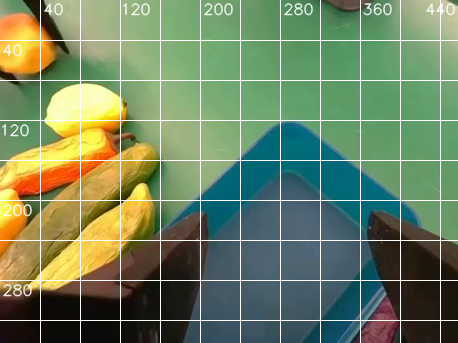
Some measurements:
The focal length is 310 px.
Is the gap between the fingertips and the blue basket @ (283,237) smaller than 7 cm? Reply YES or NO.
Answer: NO
